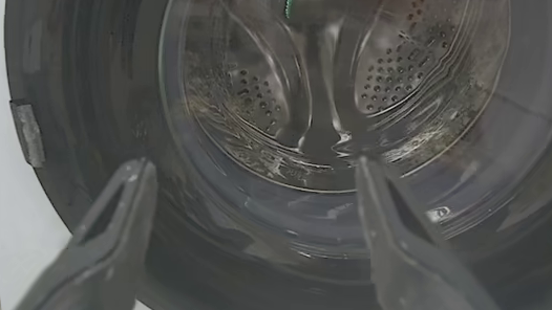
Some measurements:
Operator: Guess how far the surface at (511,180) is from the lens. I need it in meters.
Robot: Its depth is about 0.427 m.
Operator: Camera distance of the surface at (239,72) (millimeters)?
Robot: 419 mm from the camera.
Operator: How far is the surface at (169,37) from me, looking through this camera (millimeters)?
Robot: 375 mm, roughly.
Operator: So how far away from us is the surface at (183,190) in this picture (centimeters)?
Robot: Its depth is about 41.2 cm.
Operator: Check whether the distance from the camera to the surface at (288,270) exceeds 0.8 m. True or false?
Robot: false
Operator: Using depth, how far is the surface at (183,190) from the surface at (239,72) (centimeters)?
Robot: 10.5 cm or so.
